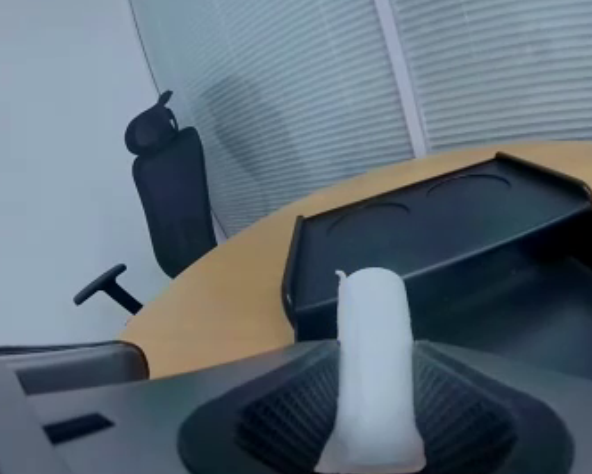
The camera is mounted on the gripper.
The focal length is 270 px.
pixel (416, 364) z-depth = 10 cm
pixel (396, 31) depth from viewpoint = 45 cm
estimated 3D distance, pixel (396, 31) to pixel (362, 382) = 63 cm
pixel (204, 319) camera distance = 33 cm
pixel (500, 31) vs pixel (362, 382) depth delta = 22 cm
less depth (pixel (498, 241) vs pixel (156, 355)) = pixel (498, 241)
